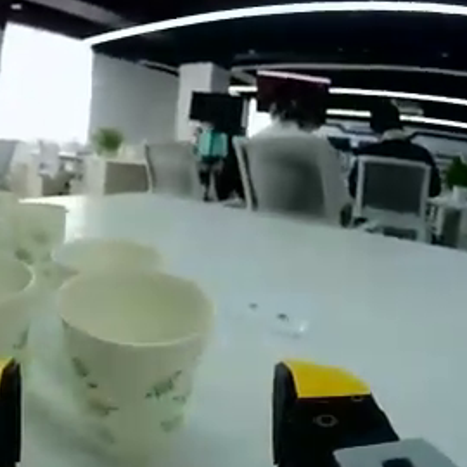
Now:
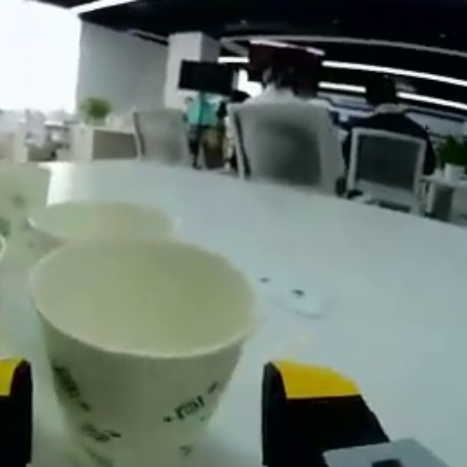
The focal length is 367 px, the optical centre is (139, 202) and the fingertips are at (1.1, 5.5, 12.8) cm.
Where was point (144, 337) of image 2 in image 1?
[147, 337]
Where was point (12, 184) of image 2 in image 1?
[34, 222]
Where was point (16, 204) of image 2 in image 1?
[38, 241]
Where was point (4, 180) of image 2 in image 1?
[27, 219]
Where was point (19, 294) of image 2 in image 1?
[47, 317]
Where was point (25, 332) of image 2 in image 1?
[51, 345]
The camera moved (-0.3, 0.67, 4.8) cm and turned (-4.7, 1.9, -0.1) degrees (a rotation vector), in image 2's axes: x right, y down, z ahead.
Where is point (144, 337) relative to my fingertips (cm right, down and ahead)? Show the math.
In image 1: (147, 337)
Lens distortion: too large to triangulate
Depth by eye ≈ 14.2 cm
Right of the camera ≈ 0.2 cm
Down from the camera ≈ 5.5 cm
Offset = (right, down, depth) - fingertips = (0.2, 5.5, 14.2) - (1.1, 5.5, 12.8) = (-0.9, 0.0, 1.4) cm
Would the fingertips close on that exact spot? maybe
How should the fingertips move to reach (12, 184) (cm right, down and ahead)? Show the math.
In image 1: (34, 222)
Lens distortion: too large to triangulate
Depth by eye ≈ 28.3 cm
Right of the camera ≈ -10.2 cm
Down from the camera ≈ -1.5 cm
Offset = (right, down, depth) - fingertips = (-10.2, -1.5, 28.3) - (1.1, 5.5, 12.8) = (-11.3, -7.0, 15.5) cm
Would the fingertips close on that exact spot? no
